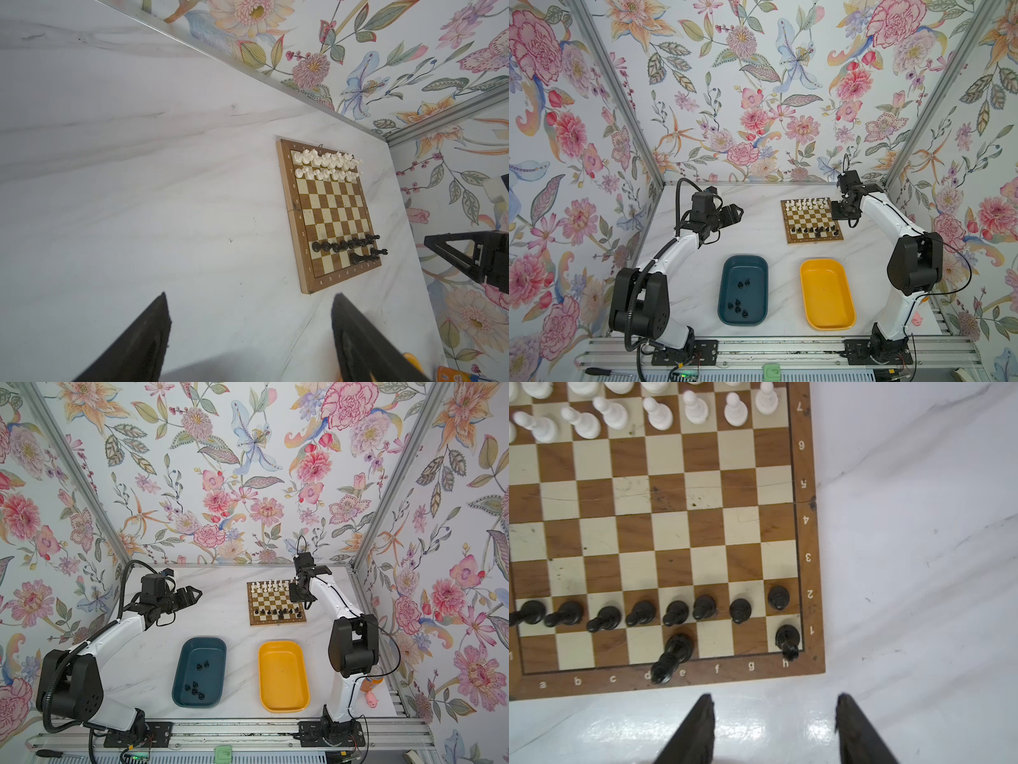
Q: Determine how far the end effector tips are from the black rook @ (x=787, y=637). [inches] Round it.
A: 4
